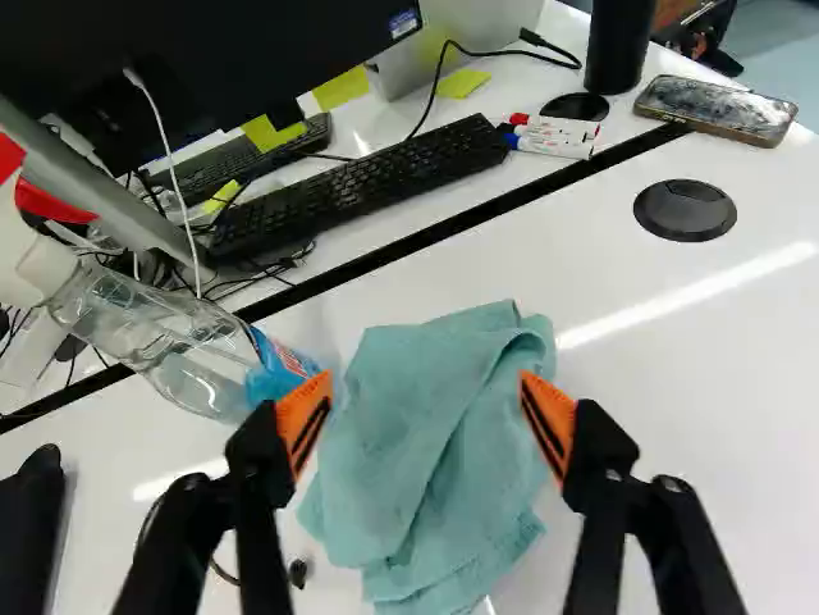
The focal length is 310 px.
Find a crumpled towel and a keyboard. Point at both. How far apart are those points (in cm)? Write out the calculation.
Crumpled towel: pixel (435, 449), depth ≈ 21.3 cm
Keyboard: pixel (364, 178), depth ≈ 42.9 cm
Difference across the image ≈ 30.1 cm
Depth difference = 42.9 − 21.3 = 21.6 cm
Distance = √(difference across the image² + depth difference²) = √(30.1² + 21.6²) = 37.0 cm
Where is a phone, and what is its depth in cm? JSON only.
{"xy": [717, 110], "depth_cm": 34.8}
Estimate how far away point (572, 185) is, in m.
0.369
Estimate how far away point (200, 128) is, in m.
0.360
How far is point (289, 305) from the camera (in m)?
0.400
